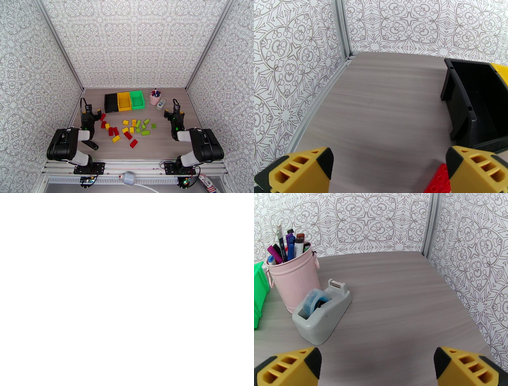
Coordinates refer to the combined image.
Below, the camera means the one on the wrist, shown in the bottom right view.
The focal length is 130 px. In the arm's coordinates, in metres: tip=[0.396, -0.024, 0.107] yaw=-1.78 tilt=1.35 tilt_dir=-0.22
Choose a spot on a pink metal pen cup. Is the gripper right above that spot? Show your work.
Pink metal pen cup: at (292, 279)
Spot straight below the gripper: (380, 380)
Error right in the image ≈ -0.145 m
Error up in the image ≈ 0.115 m
Image right, in the arm's axes = (cos(yaw), sin(yaw)) = (cos(-1.78), sin(-1.78)) = (-0.208, -0.978)
Image up, in the arm's axes = (-sin(yaw), cos(yaw)) = (0.978, -0.208)
Move = error right × image right + error up × image up = -0.145 × (-0.208, -0.978) + 0.115 × (0.978, -0.208) = (0.143, 0.118) m
New position = tip + move = (0.396, -0.024) + (0.143, 0.118) = (0.539, 0.094) m
Length of the move = √(0.143² + 0.118²) = 0.185 m
Lined up (within 0.02 m)? 0.185 ≥ 0.02, so no
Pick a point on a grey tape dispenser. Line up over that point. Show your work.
Grey tape dispenser: at (322, 320)
Spot straight below the gripper: (380, 380)
Error right in the image ≈ -0.083 m
Error up in the image ≈ 0.069 m
Image right, in the arm's axes = (cos(yaw), sin(yaw)) = (cos(-1.78), sin(-1.78)) = (-0.208, -0.978)
Image up, in the arm's axes = (-sin(yaw), cos(yaw)) = (0.978, -0.208)
Move = error right × image right + error up × image up = -0.083 × (-0.208, -0.978) + 0.069 × (0.978, -0.208) = (0.085, 0.067) m
New position = tip + move = (0.396, -0.024) + (0.085, 0.067) = (0.481, 0.043) m
Length of the move = √(0.085² + 0.067²) = 0.108 m
Lined up already (within 0.02 m)? 0.108 ≥ 0.02, so no
